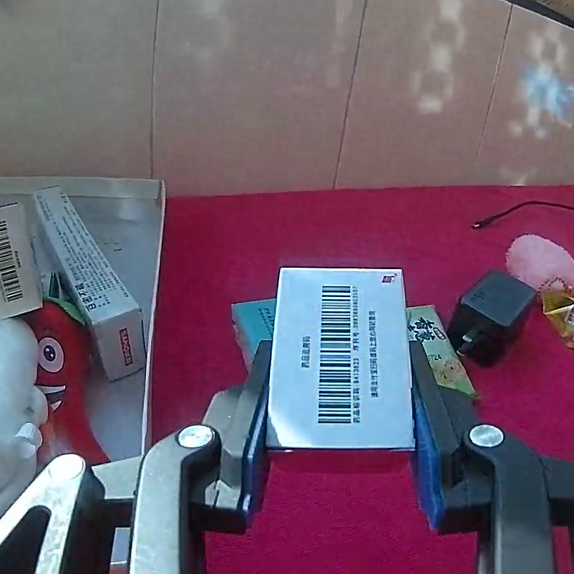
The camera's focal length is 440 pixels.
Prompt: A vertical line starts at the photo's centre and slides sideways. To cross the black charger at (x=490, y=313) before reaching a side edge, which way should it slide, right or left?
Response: Right.

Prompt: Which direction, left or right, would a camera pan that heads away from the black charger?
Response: Left.

